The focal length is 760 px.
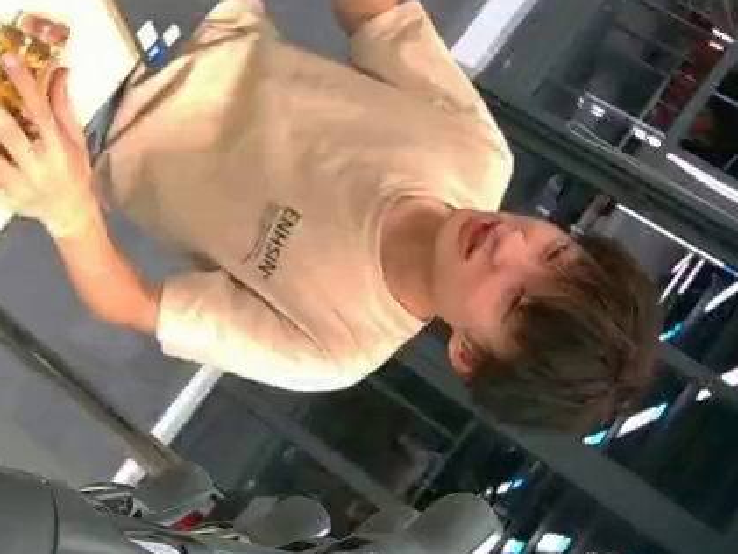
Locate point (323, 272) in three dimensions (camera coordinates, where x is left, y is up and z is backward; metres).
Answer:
(0.055, 0.004, -0.878)

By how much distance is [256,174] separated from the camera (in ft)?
2.999

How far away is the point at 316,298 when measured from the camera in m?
0.881

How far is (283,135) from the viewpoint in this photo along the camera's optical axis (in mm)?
914

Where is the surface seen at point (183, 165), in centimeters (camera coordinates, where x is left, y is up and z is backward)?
(23.5, 14.0, -94.6)

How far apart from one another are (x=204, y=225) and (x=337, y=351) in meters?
0.229

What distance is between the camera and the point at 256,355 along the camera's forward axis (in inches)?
34.42

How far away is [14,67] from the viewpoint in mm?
538

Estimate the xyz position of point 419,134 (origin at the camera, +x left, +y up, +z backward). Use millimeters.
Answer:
(-57, 167, -916)

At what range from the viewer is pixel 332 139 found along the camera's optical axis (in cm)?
90.8

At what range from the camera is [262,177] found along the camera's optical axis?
912 mm

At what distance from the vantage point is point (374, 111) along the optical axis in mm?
923

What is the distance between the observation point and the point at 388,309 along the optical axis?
0.870m
